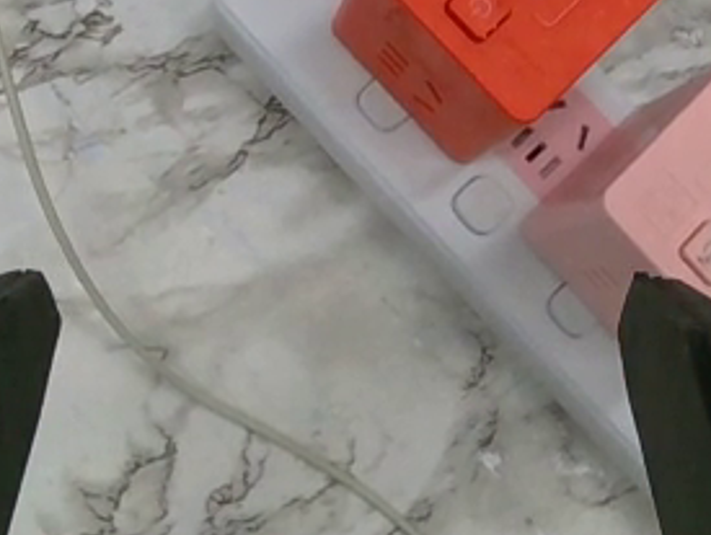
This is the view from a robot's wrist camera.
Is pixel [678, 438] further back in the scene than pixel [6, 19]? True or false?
false
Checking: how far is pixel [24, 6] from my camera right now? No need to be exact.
32 centimeters
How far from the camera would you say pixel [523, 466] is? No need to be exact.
33 centimeters
